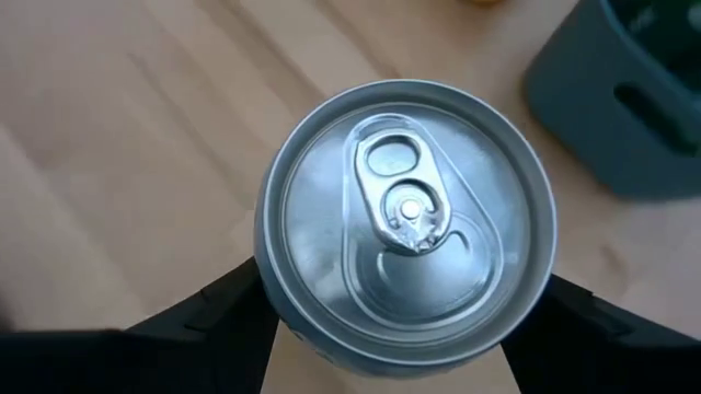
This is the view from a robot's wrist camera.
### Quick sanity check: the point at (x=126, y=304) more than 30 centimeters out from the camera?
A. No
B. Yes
A.

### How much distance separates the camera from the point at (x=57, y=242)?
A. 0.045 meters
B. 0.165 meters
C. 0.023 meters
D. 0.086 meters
B.

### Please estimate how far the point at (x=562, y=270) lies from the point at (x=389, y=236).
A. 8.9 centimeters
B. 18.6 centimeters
B.

